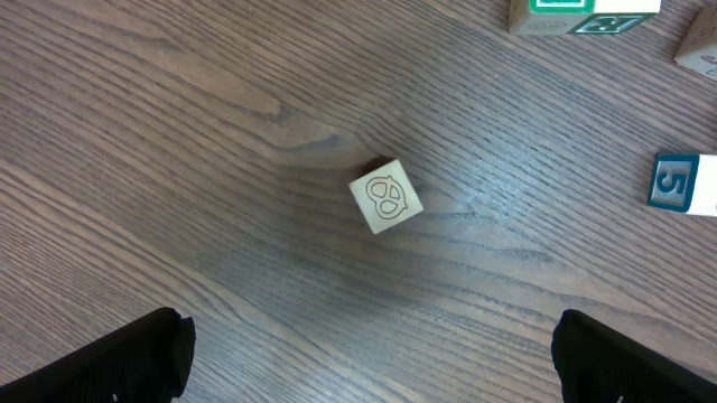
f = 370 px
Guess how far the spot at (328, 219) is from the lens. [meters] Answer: 0.225m
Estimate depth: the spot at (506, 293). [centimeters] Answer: 22.1cm
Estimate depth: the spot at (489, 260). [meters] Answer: 0.219m
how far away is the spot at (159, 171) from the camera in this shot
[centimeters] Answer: 23.2cm
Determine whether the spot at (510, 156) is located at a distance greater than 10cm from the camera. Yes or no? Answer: yes
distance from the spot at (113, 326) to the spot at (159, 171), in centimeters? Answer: 11.3cm
